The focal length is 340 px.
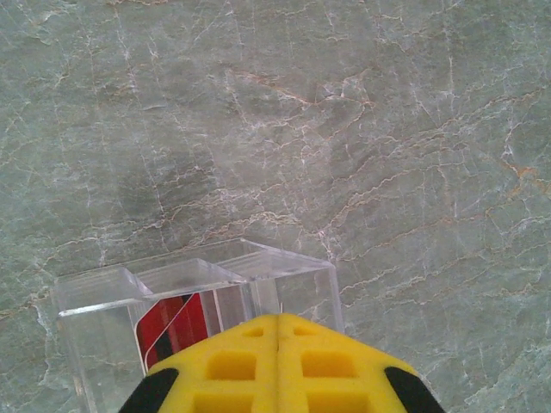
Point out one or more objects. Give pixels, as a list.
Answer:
- credit cards (176, 331)
- clear rack (198, 280)

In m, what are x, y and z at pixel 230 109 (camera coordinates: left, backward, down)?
(0.025, -0.173, -0.048)

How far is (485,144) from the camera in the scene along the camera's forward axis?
0.720 feet

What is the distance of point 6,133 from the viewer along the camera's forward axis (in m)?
0.15

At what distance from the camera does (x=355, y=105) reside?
19.2 centimetres

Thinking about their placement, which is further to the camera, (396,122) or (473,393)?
(473,393)

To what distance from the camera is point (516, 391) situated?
0.25 meters

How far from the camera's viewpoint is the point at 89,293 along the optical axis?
0.526ft

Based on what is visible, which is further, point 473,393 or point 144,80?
point 473,393

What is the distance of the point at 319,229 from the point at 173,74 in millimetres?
112

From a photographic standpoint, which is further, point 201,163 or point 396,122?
point 396,122

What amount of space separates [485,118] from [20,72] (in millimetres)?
259

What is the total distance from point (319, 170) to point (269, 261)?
0.06m

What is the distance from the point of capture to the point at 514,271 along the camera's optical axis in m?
0.23

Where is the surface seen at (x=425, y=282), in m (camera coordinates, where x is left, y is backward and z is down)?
(-0.094, -0.215, 0.051)

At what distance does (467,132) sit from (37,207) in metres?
0.24

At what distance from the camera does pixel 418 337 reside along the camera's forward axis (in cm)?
21.8

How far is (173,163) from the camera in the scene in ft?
0.55
